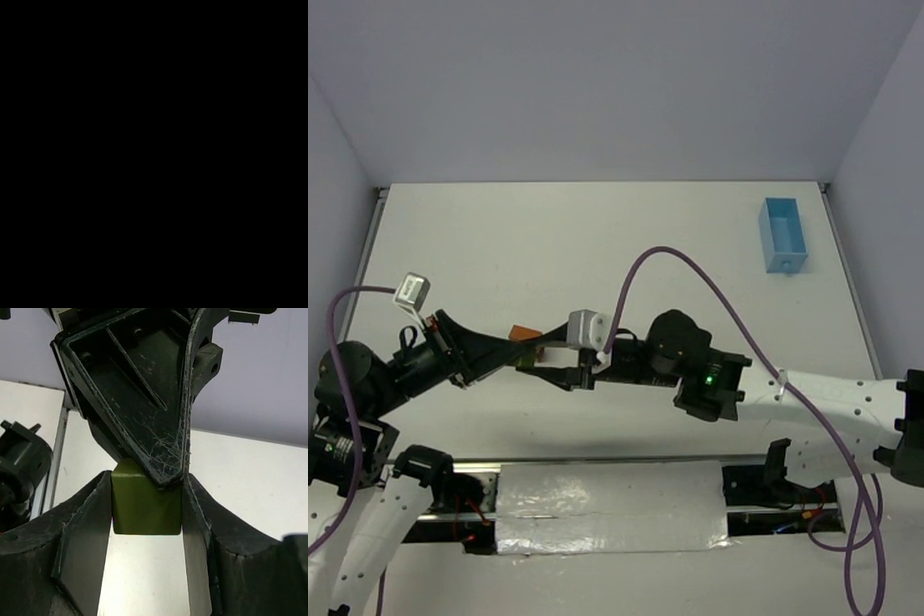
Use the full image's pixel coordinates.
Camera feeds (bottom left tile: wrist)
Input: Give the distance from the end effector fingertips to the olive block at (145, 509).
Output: About 15 mm straight-line.
